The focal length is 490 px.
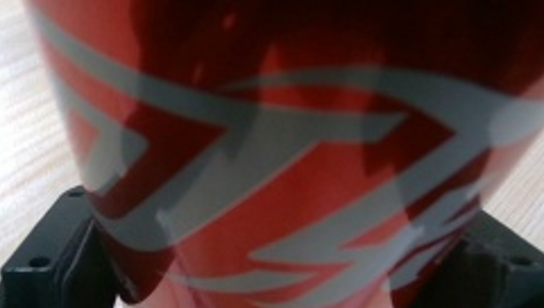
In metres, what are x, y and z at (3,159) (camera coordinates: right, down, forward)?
(-0.115, 0.002, 0.199)

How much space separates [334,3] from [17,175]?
0.640 ft

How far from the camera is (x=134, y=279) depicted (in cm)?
7.1

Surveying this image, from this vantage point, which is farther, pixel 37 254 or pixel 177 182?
pixel 37 254

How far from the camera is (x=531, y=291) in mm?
74

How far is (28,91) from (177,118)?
216mm

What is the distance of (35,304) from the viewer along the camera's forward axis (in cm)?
6.6

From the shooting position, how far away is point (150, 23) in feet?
0.125

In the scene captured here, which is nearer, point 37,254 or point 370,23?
point 370,23

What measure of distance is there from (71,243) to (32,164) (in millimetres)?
143

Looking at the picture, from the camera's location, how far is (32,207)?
0.610ft

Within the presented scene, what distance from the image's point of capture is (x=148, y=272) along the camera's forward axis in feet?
0.216

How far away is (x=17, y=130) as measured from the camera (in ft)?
0.692

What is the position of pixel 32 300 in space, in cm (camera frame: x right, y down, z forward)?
(-3.4, 2.1, 6.6)

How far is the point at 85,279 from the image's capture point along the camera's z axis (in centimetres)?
7.6

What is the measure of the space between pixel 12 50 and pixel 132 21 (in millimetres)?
247

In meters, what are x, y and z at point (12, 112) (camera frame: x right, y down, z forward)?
(-0.121, -0.020, 0.218)

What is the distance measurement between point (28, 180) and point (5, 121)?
3.9 cm

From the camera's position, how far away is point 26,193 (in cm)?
19.0

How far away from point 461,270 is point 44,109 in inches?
7.83
